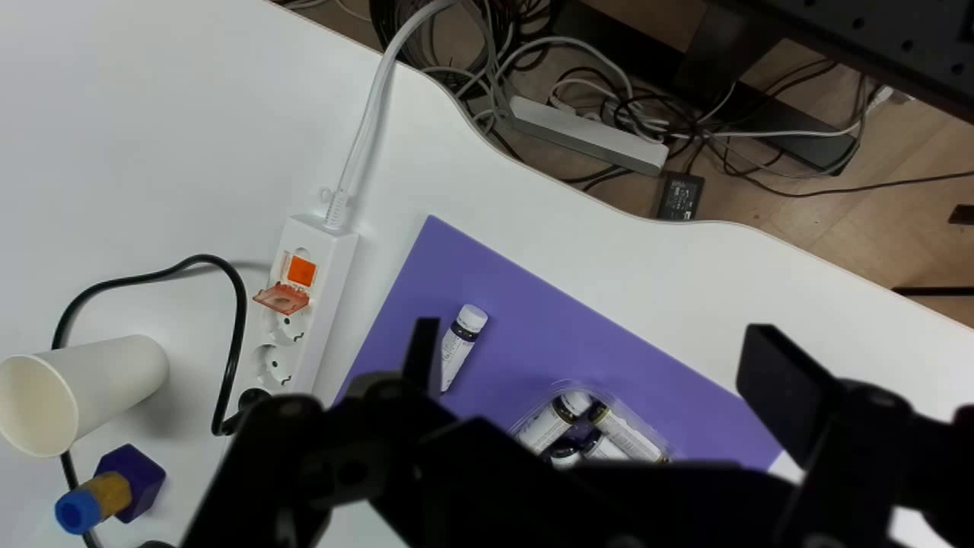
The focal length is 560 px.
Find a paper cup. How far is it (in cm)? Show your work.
Position in the image: (69, 387)
Endpoints: (75, 346), (89, 431)
Span in the image = sqrt((89 - 75)**2 + (431 - 346)**2) = 86 px
Physical span ~ 7.3 cm
Depth = focal length * physical span / span in the image = 560 * 7.3 / 86 = 47.5 cm
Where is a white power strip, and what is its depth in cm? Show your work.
Position in the image: (285, 336)
Endpoints: (267, 390), (320, 217)
Span in the image = sqrt((320 - 267)**2 + (390 - 217)**2) = 181 px
Physical span ~ 15.6 cm
Depth = focal length * physical span / span in the image = 560 * 15.6 / 181 = 48.3 cm
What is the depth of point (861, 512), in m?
0.076
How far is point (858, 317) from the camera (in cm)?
39.3
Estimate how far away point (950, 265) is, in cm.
103.0
